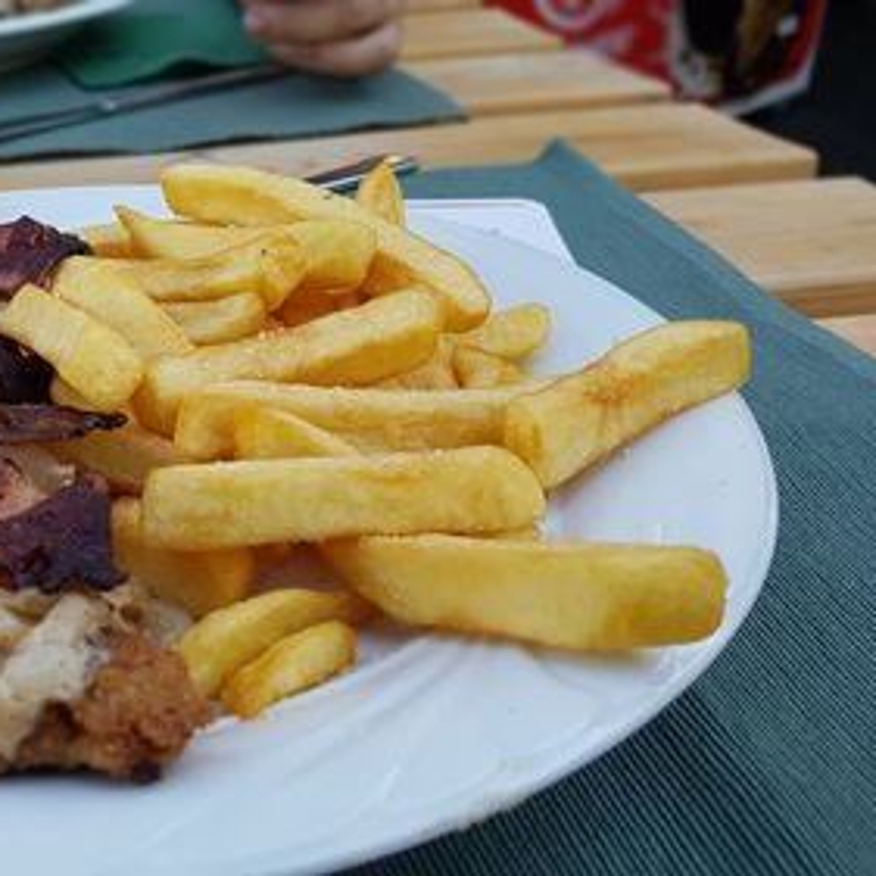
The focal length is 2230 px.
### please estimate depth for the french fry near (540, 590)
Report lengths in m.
0.433

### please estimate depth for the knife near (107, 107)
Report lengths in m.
0.843

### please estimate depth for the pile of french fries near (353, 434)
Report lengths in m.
0.495

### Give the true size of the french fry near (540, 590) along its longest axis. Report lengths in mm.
77

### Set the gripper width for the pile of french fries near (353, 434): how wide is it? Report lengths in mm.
167

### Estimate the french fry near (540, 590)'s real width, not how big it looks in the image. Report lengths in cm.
1.9

